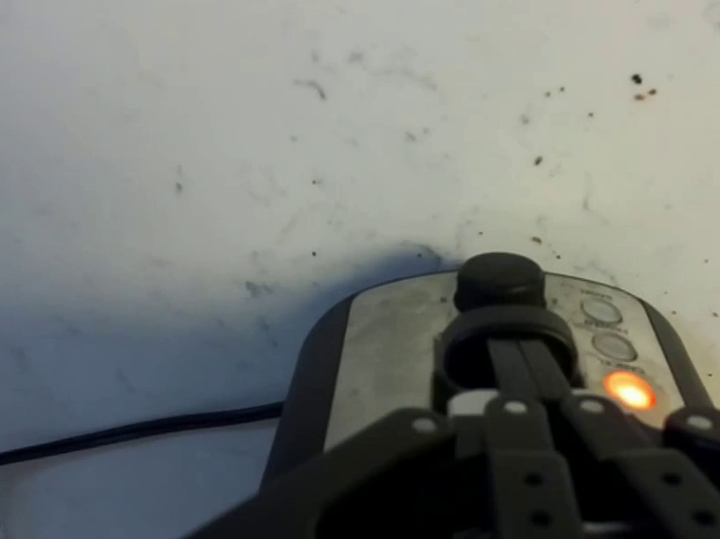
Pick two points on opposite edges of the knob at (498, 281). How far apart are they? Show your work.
Physical size ≈ 2.7 cm
Edge pixels: (456, 283), (543, 279)
Size in pixels = √((543 - 456)² + (283 - 279)²) = 87 px
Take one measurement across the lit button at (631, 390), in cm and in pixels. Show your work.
Physical size ≈ 1.5 cm
Edge pixels: (608, 374), (653, 406)
Size in pixels = √((653 - 608)² + (406 - 374)²) = 55 px
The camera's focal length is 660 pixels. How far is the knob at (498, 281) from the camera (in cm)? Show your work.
Distance from the camera = focal length · physical size / size in pixels = 660 · 2.7 / 87 = 20.5 cm
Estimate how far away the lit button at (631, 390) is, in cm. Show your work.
Distance from the camera = focal length · physical size / size in pixels = 660 · 1.5 / 55 = 18.0 cm
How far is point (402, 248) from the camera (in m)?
0.255
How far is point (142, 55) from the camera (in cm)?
22.5
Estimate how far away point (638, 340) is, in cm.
21.1
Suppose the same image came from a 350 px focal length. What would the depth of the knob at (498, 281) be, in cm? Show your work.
Distance from the camera = focal length · physical size / size in pixels = 350 · 2.7 / 87 = 10.9 cm
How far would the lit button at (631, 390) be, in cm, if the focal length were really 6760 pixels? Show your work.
Distance from the camera = focal length · physical size / size in pixels = 6760 · 1.5 / 55 = 184.4 cm
